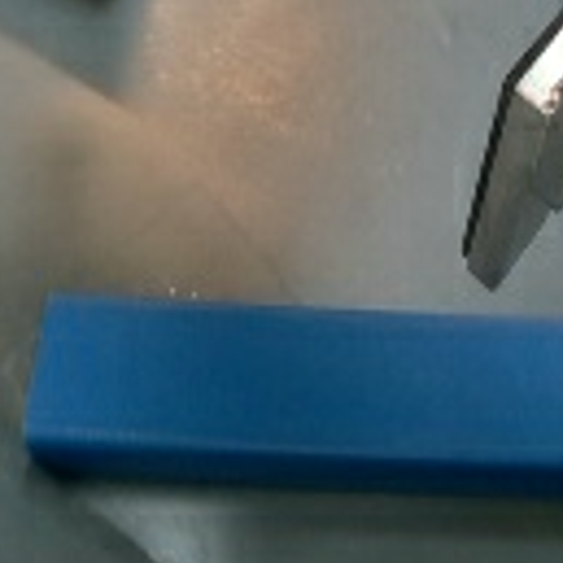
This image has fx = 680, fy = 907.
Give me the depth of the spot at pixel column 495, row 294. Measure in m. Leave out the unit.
0.212
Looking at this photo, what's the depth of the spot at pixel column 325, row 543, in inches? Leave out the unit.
7.3
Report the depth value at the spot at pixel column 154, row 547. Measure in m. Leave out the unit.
0.184
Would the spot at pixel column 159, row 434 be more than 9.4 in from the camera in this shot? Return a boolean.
False
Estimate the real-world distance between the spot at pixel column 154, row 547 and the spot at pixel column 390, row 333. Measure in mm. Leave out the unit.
75
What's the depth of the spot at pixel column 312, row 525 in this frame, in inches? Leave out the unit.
7.3
